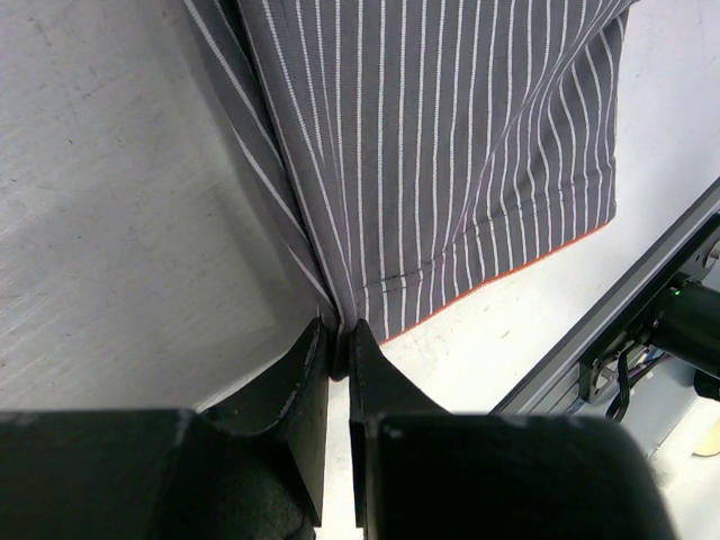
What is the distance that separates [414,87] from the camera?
0.130 metres

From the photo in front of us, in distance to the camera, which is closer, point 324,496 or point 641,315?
point 324,496

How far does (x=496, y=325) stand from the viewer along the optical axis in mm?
227

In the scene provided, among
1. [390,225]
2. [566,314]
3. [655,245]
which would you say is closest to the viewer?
[390,225]

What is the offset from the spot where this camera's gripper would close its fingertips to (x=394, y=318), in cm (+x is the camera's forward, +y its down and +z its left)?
(1.5, -0.1, -1.9)

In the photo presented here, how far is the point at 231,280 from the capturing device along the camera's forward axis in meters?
0.124

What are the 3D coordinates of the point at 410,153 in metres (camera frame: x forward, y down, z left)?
(0.140, -0.038, -0.017)

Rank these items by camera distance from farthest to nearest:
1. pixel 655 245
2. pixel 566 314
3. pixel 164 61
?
pixel 655 245
pixel 566 314
pixel 164 61

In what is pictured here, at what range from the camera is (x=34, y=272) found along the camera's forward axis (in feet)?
0.308

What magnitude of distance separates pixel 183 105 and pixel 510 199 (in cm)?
13.2

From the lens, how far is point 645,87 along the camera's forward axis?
0.215 metres

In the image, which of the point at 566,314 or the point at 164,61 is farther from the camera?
the point at 566,314

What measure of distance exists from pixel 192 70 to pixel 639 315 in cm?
36.8

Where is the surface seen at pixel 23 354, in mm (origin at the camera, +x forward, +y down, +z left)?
(99, 18, 76)

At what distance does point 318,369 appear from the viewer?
4.06 inches

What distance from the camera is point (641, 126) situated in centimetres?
23.0

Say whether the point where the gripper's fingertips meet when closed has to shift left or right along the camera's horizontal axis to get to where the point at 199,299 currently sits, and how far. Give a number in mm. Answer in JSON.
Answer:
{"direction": "left", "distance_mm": 38}

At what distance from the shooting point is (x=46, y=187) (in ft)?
0.292

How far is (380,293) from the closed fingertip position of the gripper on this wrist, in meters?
0.018

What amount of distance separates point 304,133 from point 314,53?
0.063 feet

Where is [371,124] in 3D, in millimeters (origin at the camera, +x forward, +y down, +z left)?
(128, -44, -4)

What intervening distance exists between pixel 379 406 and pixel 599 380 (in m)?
0.341

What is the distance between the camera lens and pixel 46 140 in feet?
0.282

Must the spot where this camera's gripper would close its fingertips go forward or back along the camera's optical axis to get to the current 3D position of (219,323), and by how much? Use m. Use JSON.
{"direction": "back", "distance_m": 0.022}

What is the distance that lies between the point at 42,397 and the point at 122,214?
5.0 cm

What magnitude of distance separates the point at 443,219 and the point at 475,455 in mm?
135
